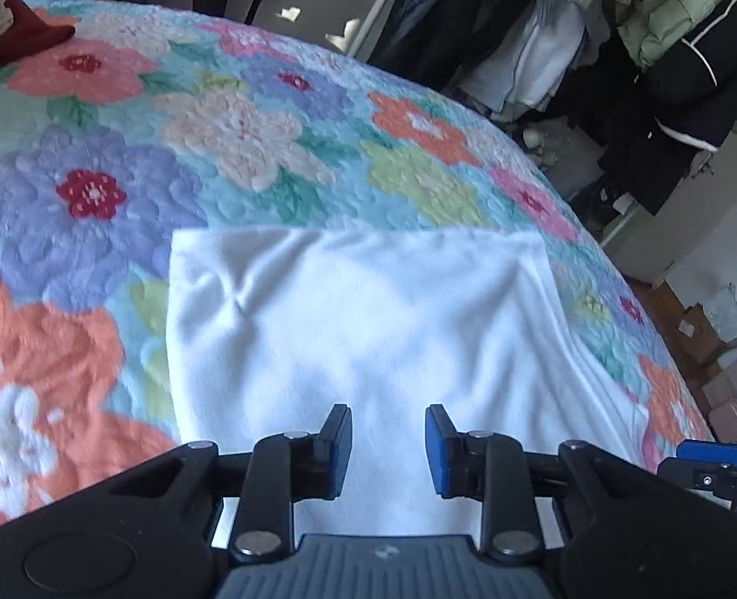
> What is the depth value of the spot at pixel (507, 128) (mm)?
It's 1329 millimeters away.
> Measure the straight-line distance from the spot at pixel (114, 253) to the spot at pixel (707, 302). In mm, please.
Roughly 3144 millimeters in a straight line.
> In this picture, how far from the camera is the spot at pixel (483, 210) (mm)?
It's roughly 455 millimeters from the lens.
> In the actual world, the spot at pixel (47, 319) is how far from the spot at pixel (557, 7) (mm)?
About 1216 millimeters.
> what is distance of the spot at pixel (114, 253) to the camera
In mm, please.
210 millimeters, roughly.
